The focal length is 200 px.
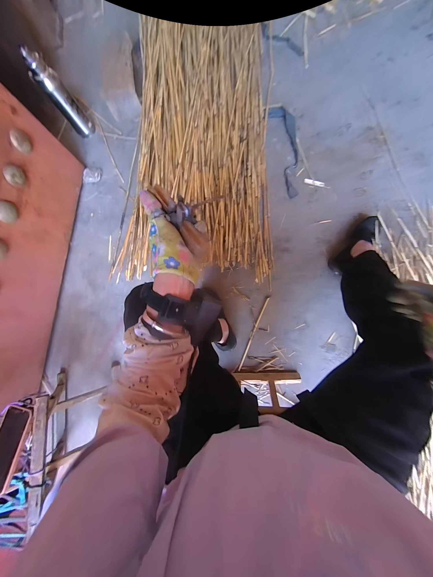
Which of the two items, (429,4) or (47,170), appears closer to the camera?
(47,170)

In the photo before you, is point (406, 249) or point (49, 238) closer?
point (406, 249)

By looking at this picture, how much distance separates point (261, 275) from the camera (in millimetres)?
754

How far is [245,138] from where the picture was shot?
82.4 cm

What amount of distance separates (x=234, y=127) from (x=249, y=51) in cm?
37.1

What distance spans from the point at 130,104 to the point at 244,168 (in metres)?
0.562

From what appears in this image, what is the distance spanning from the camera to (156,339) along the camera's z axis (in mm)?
252

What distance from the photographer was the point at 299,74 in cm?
90.0

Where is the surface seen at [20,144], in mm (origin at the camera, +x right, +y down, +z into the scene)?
(-602, -443, 625)

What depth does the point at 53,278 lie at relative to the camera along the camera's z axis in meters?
0.795

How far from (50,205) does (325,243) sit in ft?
3.371

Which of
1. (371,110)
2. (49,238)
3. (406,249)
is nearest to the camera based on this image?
(406,249)

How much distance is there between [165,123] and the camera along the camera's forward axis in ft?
2.626

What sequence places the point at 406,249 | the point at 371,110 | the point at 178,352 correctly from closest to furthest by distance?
the point at 178,352 < the point at 406,249 < the point at 371,110

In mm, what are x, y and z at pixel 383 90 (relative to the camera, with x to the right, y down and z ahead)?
(697, -826, 846)

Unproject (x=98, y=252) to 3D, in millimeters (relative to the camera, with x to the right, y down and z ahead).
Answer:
(-498, -151, 858)

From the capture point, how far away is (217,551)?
131 mm

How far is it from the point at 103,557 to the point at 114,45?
4.695 ft

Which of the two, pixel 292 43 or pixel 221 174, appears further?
pixel 292 43

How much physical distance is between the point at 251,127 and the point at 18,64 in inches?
35.43

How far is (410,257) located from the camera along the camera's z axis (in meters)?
0.661

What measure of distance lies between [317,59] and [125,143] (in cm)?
93.4

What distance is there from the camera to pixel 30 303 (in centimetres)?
71.7
